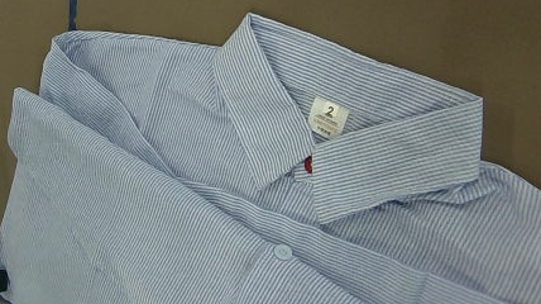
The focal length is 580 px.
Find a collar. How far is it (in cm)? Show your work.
Position in the image: (412, 139)
Edge pixels: (222, 94), (462, 182)
Size in the image = √((462 − 222)² + (182 − 94)²) = 256 px
True size ≈ 16.9 cm
Distance from the camera = focal length × true size / size in the image = 580 × 16.9 / 256 = 38.3 cm
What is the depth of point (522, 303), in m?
0.333
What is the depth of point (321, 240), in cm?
39.8
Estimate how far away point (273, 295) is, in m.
0.399
